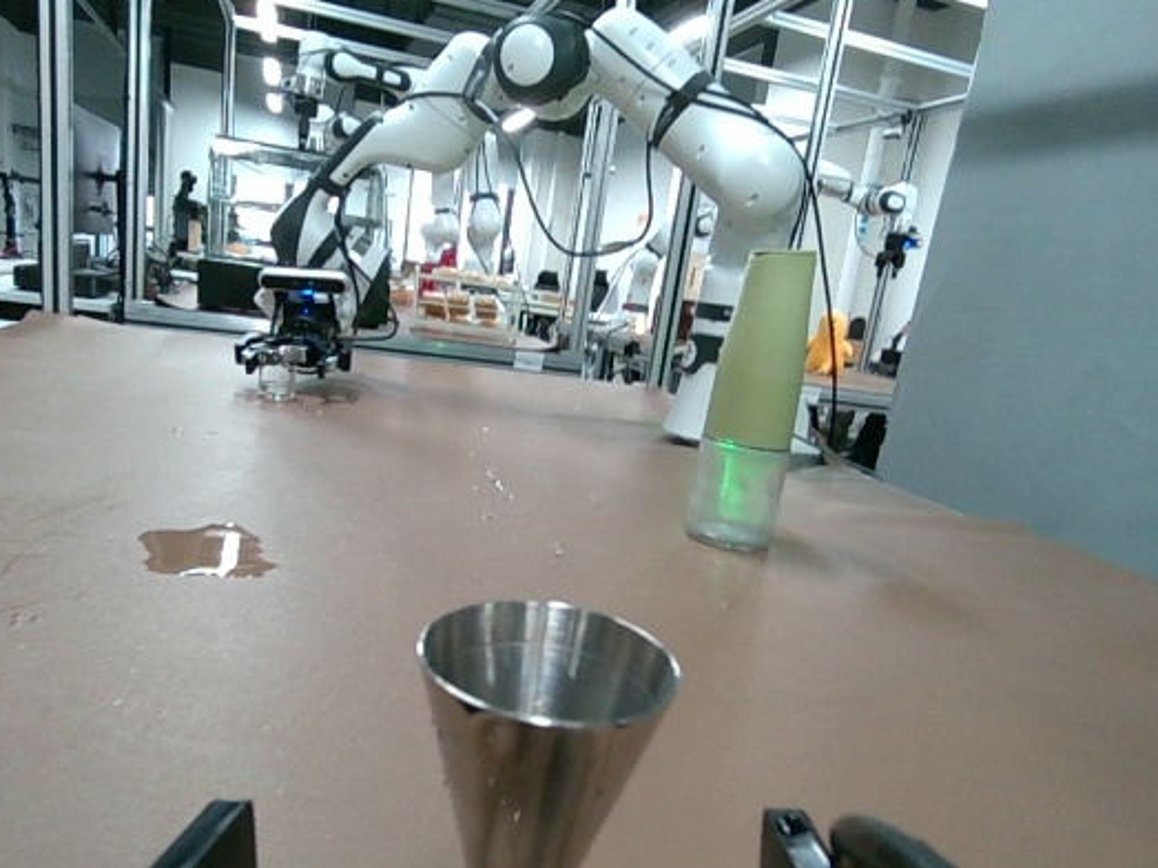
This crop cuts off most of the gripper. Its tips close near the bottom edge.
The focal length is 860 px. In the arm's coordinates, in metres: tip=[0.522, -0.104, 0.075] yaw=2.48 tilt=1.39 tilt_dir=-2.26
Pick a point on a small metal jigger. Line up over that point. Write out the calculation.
Small metal jigger: at (548, 694)
Where the gripper would land: (508, 849)
Offset right in the image: about 0.005 m
Offset up in the image: about 0.016 m
Image right, in the arm's axes = (cos(yaw), sin(yaw)) = (cos(2.48), sin(2.48)) = (-0.789, 0.614)
Image up, in the arm's axes = (-sin(yaw), cos(yaw)) = (-0.614, -0.789)
Move = offset right * image right + offset up * image up = 0.005 * (-0.789, 0.614) + 0.016 * (-0.614, -0.789) = (-0.014, -0.010) m
Goal = tip + move = (0.522, -0.104) + (-0.014, -0.010) = (0.508, -0.114) m
Distance to move = sqrt((-0.014)^2 + (-0.010)^2) = 0.017 m
Lined up before moving (within 0.02 m)? 0.017 < 0.02, so yes
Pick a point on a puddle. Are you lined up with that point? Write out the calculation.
Puddle: at (224, 550)
Where the gripper would land: (508, 849)
Offset right in the image: about -0.190 m
Offset up in the image: about 0.363 m
Image right, in the arm's axes = (cos(yaw), sin(yaw)) = (cos(2.48), sin(2.48)) = (-0.789, 0.614)
Image up, in the arm's axes = (-sin(yaw), cos(yaw)) = (-0.614, -0.789)
Move = offset right * image right + offset up * image up = -0.190 * (-0.789, 0.614) + 0.363 * (-0.614, -0.789) = (-0.073, -0.403) m
Goal = tip + move = (0.522, -0.104) + (-0.073, -0.403) = (0.449, -0.507) m
Distance to move = sqrt((-0.073)^2 + (-0.403)^2) = 0.410 m
Lined up (within 0.02 m)? 0.410 >= 0.02, so no
